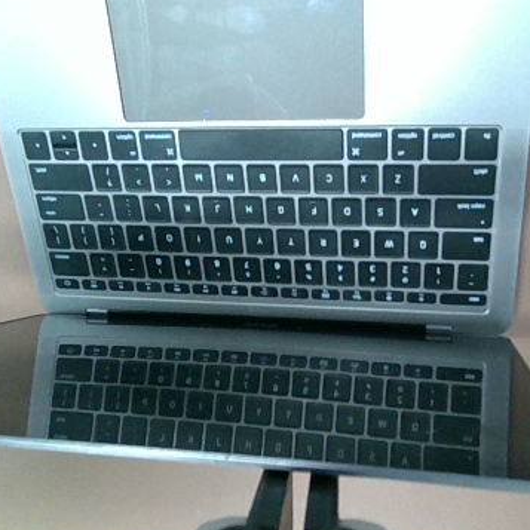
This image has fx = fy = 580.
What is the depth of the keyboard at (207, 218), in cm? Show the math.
True size ~ 27.0 cm
Opposite edges: (40, 218), (493, 218)
Size in the image = 493 - 40 = 453 px
Distance = focal length * true size / size in the image = 580 * 27.0 / 453 = 34.6 cm
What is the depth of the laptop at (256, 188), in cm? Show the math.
True size ~ 30.2 cm
Opposite edges: (7, 174), (523, 205)
Size in the image = sqrt((523 - 7)**2 + (205 - 174)**2) = 517 px
Distance = focal length * true size / size in the image = 580 * 30.2 / 517 = 33.9 cm
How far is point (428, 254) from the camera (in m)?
0.323
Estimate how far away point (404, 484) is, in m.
0.397
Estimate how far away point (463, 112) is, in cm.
29.1
